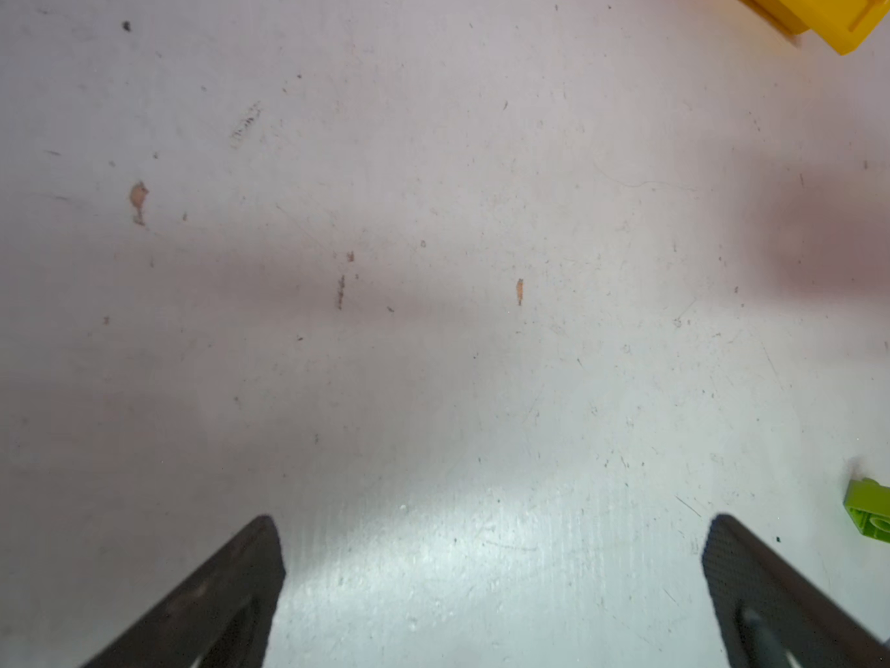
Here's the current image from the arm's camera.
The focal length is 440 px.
**Work out how far the gripper fingertips are from the studs-up green brick at [887, 511]. Measure in meters. Leave out the unit.**
0.304

